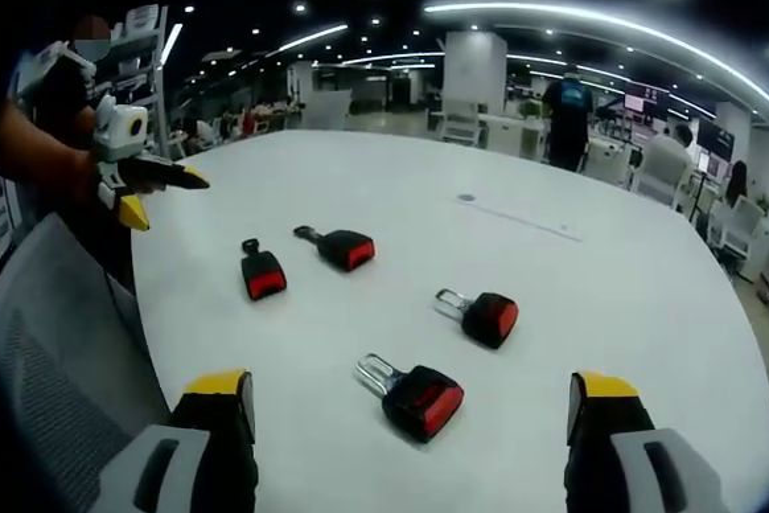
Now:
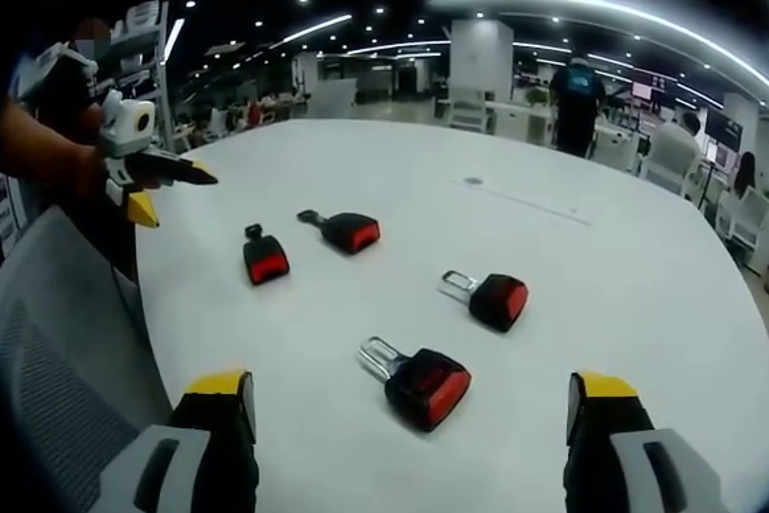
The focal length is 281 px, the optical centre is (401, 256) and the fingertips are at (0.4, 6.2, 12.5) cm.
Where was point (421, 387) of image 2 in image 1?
[417, 402]
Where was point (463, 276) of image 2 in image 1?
[455, 295]
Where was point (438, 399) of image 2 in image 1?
[433, 414]
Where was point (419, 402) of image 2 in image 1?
[415, 416]
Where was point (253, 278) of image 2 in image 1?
[251, 293]
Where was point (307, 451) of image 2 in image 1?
[305, 462]
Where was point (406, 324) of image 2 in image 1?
[401, 341]
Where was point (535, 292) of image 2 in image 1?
[525, 309]
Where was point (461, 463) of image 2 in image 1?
[456, 473]
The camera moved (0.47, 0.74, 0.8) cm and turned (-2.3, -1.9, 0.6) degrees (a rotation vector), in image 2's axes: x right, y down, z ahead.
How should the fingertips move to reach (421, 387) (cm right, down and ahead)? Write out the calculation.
Match in image 1: (417, 402)
Lens distortion: small
Corrected for the turn = (417, 402) rotated by (2.3, 1.9, -0.6) degrees = (427, 388)
Shift in x = 427 - 421 = 6 px, too small to triangulate
Depth by eye ≈ 17.2 cm
Right of the camera ≈ 1.3 cm
Down from the camera ≈ 8.7 cm
From the fingertips = (right, down, depth) - fingertips = (1.3, 8.7, 17.2) - (0.4, 6.2, 12.5) = (0.9, 2.5, 4.7) cm
Between the fingers? no
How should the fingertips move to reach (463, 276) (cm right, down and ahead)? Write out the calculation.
Match in image 1: (455, 295)
Lens distortion: small
Corrected for the turn = (455, 295) rotated by (2.3, 1.9, -0.6) degrees = (465, 283)
Shift in y = 283 - 276 = 7 px, too small to triangulate
Depth by eye ≈ 31.0 cm
Right of the camera = (x - centre x) · depth / focal length = (463 - 401) · 31.0 / 281 = 6.8 cm
Down from the camera = (y - centre y) · depth / focal length = (276 - 256) · 31.0 / 281 = 2.2 cm
From the fingertips = (right, down, depth) - fingertips = (6.8, 2.2, 31.0) - (0.4, 6.2, 12.5) = (6.4, -4.0, 18.5) cm
Between the fingers? no
